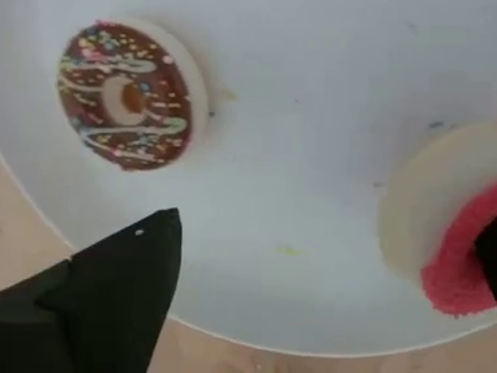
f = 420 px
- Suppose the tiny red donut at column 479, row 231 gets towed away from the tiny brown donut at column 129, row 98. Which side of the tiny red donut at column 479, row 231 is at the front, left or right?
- right
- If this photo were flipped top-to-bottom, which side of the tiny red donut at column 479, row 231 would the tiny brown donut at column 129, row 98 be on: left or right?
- left
